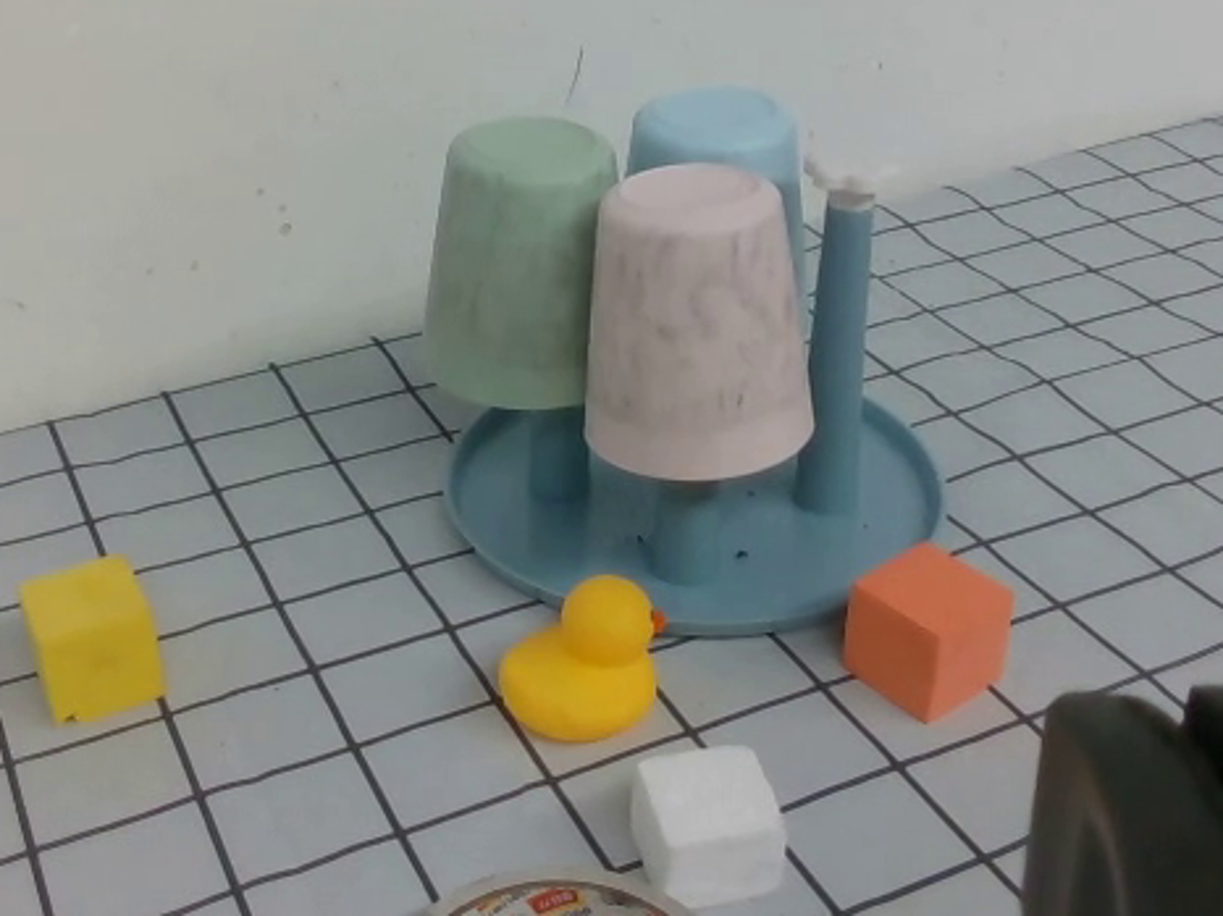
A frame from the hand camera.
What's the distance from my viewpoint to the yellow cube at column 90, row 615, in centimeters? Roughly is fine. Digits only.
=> 50
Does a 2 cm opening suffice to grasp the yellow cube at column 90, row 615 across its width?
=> nope
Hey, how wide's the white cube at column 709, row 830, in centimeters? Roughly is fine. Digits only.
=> 4
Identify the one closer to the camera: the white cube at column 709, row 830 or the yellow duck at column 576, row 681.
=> white cube
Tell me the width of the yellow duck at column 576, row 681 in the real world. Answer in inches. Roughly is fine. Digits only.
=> 2
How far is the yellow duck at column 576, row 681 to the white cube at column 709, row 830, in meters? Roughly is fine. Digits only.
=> 0.08
